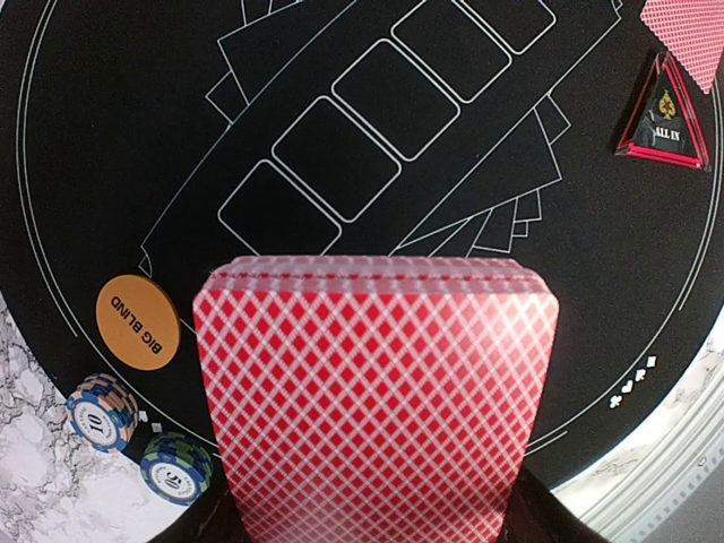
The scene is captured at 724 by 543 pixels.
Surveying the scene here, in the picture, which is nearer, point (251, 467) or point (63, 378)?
point (251, 467)

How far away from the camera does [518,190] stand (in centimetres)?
15.5

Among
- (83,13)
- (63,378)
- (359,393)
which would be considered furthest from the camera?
(63,378)

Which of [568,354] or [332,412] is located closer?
[332,412]

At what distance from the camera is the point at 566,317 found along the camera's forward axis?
0.563 feet

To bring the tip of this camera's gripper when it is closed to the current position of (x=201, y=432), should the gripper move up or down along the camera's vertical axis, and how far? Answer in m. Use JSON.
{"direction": "down", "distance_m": 0.029}

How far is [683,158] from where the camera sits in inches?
5.77

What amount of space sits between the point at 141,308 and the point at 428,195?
0.458 ft

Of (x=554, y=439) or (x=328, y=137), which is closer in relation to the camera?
(x=328, y=137)

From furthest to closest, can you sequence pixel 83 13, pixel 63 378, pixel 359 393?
pixel 63 378 → pixel 83 13 → pixel 359 393

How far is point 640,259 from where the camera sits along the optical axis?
16.6 cm

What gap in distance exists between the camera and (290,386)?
0.061 m

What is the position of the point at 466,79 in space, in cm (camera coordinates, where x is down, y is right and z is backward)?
(-8.4, 4.1, -14.2)

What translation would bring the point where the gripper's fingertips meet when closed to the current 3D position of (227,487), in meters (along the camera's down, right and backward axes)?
(-0.007, -0.032, 0.021)

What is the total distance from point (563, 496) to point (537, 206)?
19.8 centimetres

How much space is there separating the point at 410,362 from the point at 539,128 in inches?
5.37

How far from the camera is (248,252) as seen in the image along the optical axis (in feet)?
0.516

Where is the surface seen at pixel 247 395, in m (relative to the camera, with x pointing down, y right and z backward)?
(0.020, -0.021, -0.062)

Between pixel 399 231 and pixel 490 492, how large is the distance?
110 mm

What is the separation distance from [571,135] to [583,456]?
19.0 cm

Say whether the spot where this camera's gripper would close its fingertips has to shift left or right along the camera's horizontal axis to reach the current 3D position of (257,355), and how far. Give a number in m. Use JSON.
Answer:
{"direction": "left", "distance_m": 0.019}

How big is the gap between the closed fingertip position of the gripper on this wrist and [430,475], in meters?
0.032

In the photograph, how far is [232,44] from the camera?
0.438 ft

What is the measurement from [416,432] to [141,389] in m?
0.172

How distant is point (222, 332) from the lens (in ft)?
0.194

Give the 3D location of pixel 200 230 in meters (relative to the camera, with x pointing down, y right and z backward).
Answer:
(-0.021, -0.073, -0.154)

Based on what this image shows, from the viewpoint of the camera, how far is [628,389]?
187 mm
